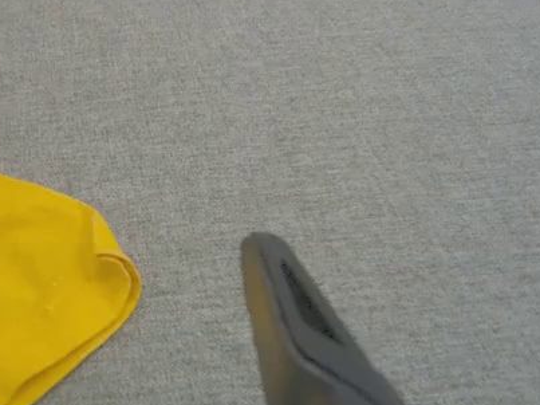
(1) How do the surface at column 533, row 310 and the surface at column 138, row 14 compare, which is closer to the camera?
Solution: The surface at column 533, row 310 is nearer.
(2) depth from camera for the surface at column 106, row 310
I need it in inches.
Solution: Looks like 5.9 inches.
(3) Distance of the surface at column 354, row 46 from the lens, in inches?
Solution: Approximately 9.6 inches.
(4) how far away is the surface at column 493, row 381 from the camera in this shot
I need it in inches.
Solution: It's roughly 6.4 inches from the lens.
